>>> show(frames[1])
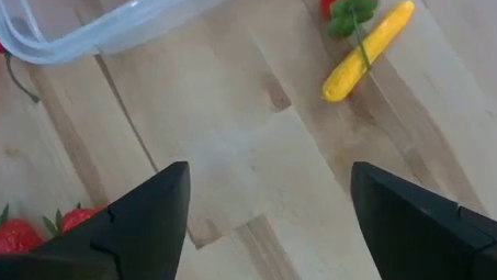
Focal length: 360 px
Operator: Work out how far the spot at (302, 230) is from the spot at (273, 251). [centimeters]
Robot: 2.0 centimetres.
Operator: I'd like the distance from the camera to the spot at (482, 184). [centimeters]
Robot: 18.6 centimetres.
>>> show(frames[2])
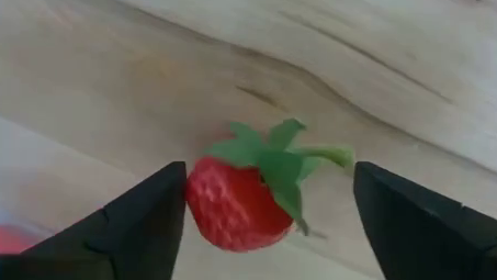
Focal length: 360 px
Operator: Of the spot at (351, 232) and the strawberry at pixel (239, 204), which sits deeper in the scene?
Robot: The spot at (351, 232).
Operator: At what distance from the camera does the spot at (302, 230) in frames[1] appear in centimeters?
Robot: 19.9 centimetres.
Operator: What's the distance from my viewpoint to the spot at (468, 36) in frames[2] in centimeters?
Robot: 9.6 centimetres.
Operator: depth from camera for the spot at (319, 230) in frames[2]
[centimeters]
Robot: 12.9 centimetres.
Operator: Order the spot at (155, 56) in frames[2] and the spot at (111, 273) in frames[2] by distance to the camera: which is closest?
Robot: The spot at (111, 273) in frames[2].
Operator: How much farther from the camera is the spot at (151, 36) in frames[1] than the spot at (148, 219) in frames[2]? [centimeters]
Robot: 13.6 centimetres.
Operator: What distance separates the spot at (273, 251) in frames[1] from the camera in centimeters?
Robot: 20.1 centimetres.
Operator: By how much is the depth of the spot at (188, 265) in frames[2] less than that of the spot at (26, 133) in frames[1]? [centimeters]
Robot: 8.0 centimetres.
